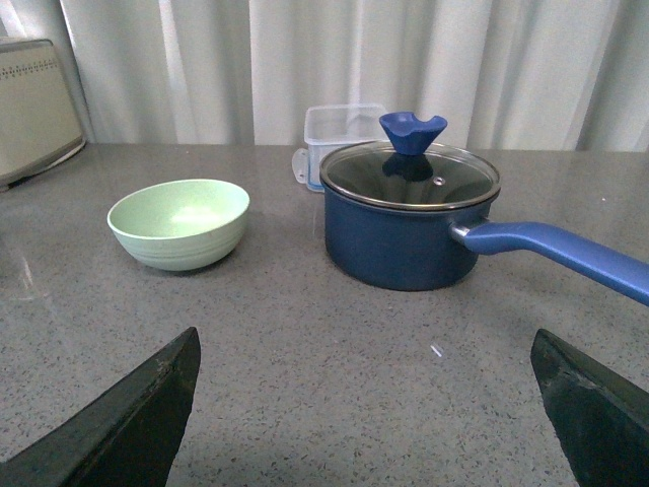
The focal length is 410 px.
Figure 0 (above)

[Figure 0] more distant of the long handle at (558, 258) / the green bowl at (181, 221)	the green bowl
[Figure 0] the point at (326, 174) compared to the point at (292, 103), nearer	the point at (326, 174)
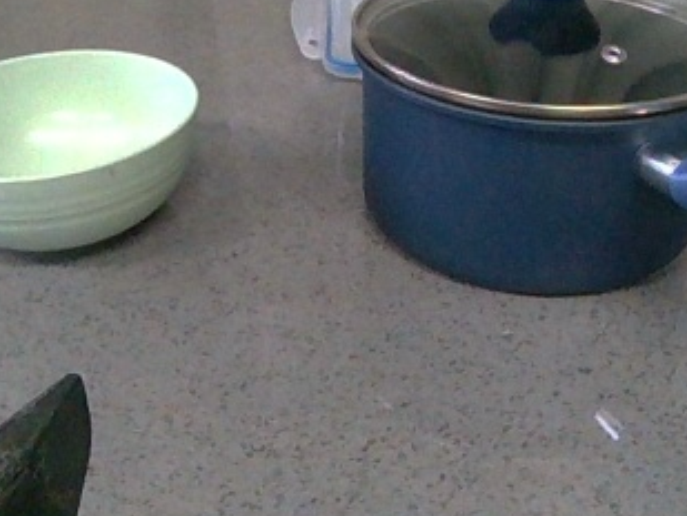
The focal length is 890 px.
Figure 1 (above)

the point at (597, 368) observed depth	13 inches
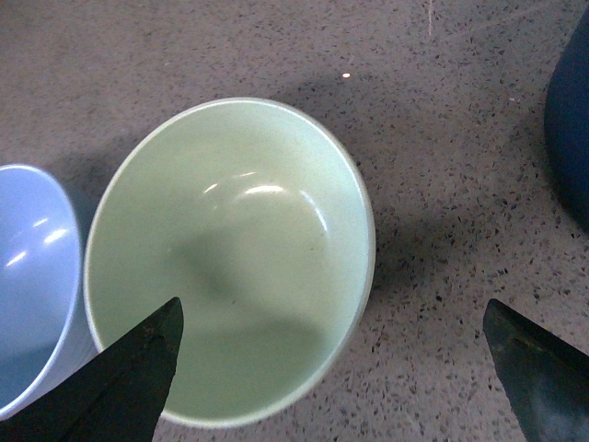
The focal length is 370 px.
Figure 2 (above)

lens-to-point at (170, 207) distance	7 inches
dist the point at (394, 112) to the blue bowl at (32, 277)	9 inches
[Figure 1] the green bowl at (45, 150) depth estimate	18 inches
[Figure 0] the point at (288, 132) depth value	29 inches
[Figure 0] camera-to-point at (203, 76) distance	27 inches
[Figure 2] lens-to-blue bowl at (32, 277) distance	9 inches
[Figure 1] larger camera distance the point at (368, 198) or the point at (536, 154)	the point at (368, 198)
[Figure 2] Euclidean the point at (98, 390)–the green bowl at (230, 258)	5 inches
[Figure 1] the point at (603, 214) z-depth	13 inches
